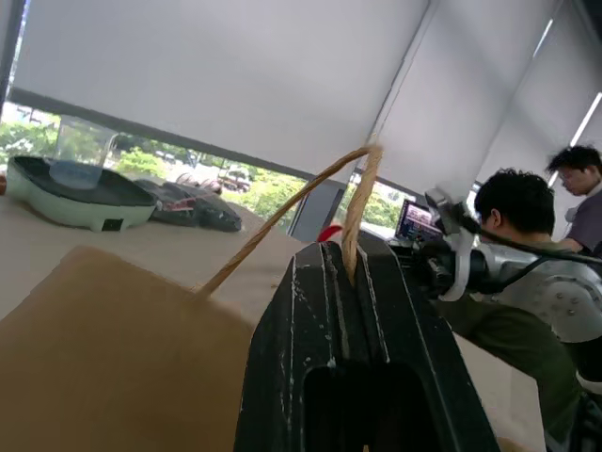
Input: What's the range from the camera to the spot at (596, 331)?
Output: About 343 millimeters from the camera.
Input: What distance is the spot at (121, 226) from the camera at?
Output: Estimated at 567 millimeters.
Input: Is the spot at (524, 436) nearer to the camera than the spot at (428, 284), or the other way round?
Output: The closer one is the spot at (428, 284).
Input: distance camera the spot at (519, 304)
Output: 378 millimeters, roughly.
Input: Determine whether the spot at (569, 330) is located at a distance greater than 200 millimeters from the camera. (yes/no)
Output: yes
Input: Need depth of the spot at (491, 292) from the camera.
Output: It's roughly 382 millimeters from the lens.
